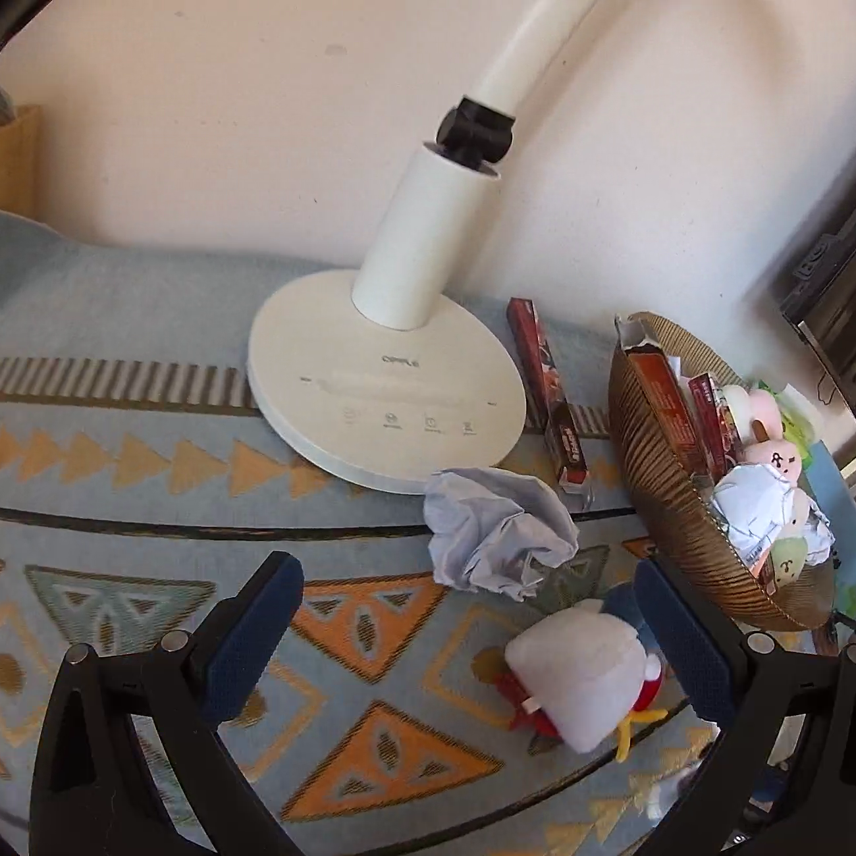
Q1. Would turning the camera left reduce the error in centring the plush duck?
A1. No.

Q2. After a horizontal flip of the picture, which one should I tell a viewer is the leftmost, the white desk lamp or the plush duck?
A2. The plush duck.

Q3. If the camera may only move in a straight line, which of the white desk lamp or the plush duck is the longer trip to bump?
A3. The white desk lamp.

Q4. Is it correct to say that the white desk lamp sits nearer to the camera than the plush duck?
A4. No.

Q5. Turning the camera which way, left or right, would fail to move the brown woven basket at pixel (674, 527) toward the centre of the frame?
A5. Left.

